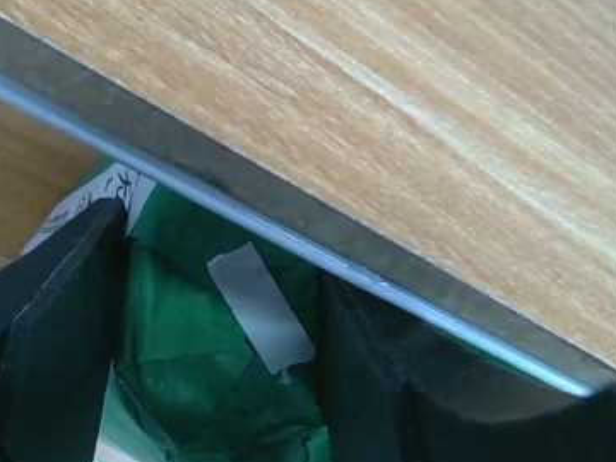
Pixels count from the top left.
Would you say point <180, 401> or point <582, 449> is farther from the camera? point <180, 401>
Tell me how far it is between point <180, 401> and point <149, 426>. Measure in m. I'd say 0.007 m.
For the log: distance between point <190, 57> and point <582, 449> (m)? Around 0.053 m, point to point.
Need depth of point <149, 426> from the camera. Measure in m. Looks like 0.116 m.
